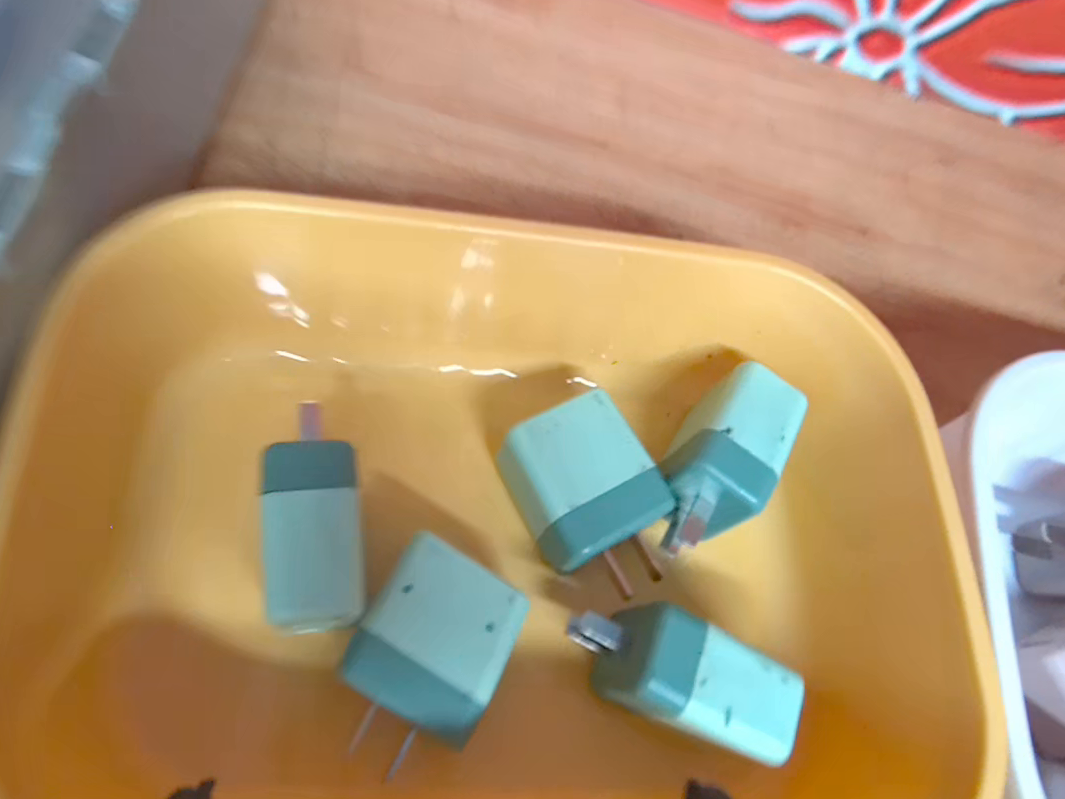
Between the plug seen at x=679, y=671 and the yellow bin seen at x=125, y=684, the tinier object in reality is the plug.
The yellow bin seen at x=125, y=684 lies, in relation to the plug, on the left side of it in the image.
